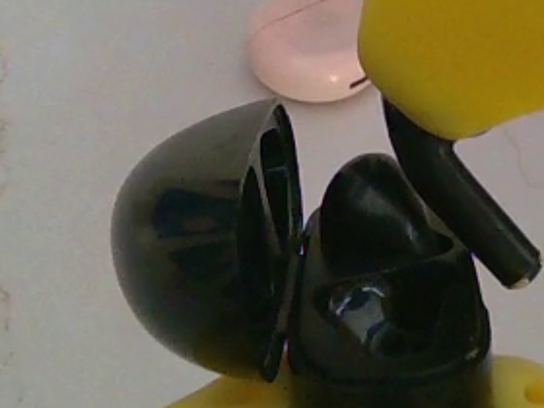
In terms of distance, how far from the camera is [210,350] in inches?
2.78

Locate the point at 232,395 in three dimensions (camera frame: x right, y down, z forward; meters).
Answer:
(-0.004, 0.019, 0.081)

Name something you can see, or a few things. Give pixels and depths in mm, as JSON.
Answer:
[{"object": "open charging case", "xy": [389, 395], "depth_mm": 68}]

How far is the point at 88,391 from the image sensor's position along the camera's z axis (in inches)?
8.07

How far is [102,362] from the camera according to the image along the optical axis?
0.21 meters

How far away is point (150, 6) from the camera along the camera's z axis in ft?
0.98

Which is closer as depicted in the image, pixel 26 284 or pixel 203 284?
pixel 203 284

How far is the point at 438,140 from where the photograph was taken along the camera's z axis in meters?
0.09

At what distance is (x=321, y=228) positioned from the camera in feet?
0.29

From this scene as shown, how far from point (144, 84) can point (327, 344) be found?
0.21 m

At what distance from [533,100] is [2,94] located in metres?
0.23

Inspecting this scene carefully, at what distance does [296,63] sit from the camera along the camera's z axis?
25.4 cm

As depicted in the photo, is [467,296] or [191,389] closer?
[467,296]

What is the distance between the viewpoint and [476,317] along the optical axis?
2.97 inches

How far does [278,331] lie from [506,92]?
0.03m

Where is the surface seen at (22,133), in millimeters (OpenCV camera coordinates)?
(-79, -24, 259)

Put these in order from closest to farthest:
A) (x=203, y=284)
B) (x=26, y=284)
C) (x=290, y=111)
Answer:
(x=203, y=284) < (x=26, y=284) < (x=290, y=111)

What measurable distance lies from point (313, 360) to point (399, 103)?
2.8 centimetres
